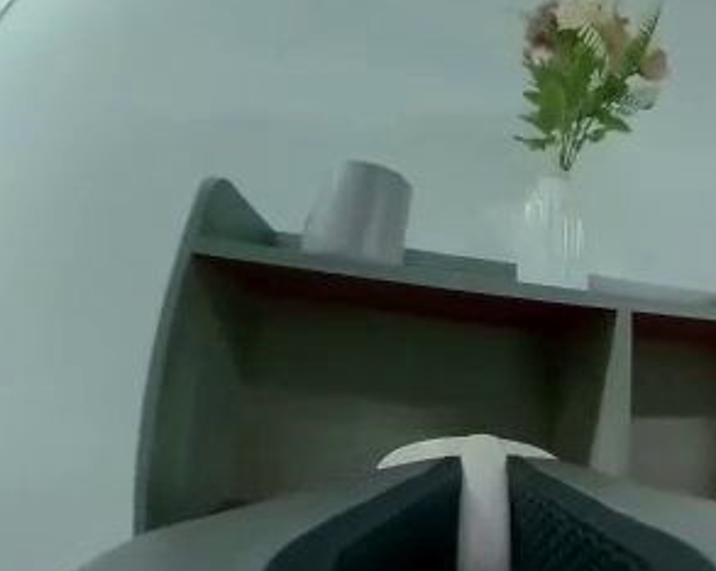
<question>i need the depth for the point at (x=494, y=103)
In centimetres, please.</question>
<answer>41.8 centimetres</answer>
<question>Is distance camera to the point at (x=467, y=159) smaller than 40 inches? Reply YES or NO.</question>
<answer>YES</answer>
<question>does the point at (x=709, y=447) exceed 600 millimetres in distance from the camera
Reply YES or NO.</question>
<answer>NO</answer>
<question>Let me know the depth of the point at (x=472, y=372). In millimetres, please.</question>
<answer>339 millimetres</answer>
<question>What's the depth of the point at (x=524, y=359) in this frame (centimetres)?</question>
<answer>33.3 centimetres</answer>
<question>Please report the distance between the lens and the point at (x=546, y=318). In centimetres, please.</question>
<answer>27.3 centimetres</answer>
